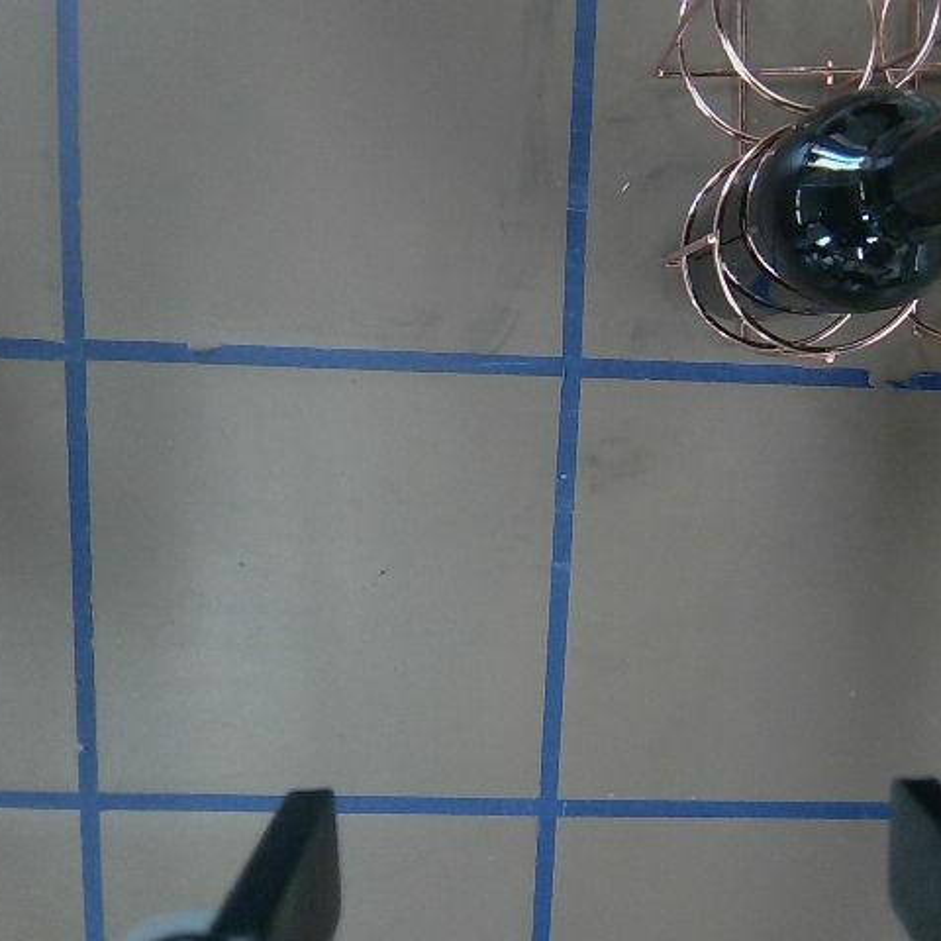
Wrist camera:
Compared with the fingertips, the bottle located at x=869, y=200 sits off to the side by 8.6 cm right.
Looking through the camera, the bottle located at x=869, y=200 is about 27.1 cm away.
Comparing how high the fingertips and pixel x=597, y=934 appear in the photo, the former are higher.
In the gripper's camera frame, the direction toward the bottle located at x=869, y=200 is up.
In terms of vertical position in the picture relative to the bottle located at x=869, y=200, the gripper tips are further down.
